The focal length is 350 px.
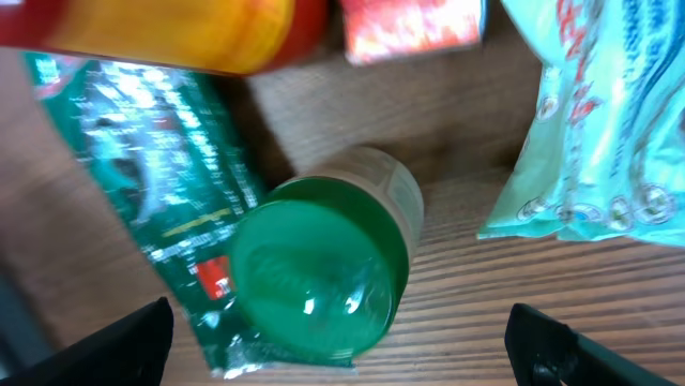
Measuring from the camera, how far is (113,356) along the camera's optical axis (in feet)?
0.232

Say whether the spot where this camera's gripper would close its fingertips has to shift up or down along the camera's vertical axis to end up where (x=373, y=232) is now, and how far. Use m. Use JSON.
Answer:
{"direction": "up", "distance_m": 0.022}

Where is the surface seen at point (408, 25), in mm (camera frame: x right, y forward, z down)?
(27, 135, -65)

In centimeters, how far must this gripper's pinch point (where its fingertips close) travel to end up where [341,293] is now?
2.0

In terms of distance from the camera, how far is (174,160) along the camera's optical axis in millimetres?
204

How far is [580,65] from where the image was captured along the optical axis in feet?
0.338

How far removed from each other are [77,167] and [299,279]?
0.809ft

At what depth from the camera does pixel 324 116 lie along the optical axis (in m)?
0.188

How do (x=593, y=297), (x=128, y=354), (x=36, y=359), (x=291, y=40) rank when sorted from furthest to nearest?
1. (x=36, y=359)
2. (x=593, y=297)
3. (x=291, y=40)
4. (x=128, y=354)

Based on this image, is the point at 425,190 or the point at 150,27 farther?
the point at 425,190

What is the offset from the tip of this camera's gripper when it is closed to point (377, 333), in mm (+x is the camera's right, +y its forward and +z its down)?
(13, 21, 13)

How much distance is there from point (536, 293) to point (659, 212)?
0.078 metres

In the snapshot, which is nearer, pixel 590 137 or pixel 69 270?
pixel 590 137

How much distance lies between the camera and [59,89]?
0.210 metres

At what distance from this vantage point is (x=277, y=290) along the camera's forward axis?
12.5 cm

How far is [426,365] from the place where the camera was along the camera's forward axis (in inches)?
8.66

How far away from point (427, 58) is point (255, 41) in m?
0.081

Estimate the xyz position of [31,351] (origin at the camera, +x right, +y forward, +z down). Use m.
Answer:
(-0.324, 0.363, 0.168)

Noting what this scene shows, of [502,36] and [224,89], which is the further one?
[224,89]

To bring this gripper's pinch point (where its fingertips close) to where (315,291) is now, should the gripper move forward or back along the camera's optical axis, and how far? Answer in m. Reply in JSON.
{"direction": "forward", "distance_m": 0.023}

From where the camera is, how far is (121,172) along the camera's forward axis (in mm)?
221

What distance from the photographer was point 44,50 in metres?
0.078

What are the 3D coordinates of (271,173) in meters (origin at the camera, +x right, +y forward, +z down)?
(-0.041, 0.211, -0.011)

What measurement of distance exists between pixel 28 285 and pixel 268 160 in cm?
33.0

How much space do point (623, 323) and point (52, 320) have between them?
0.481 metres

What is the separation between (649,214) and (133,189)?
263 mm

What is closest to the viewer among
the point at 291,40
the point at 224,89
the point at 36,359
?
the point at 291,40
